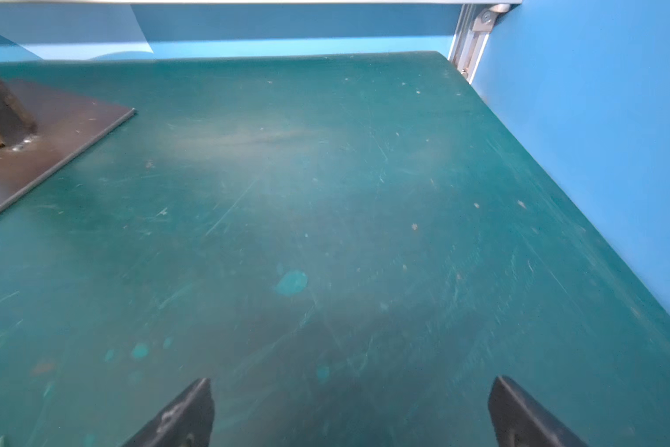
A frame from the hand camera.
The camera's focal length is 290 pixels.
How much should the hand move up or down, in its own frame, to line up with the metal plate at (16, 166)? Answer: 2.4 cm up
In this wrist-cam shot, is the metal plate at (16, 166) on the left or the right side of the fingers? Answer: left
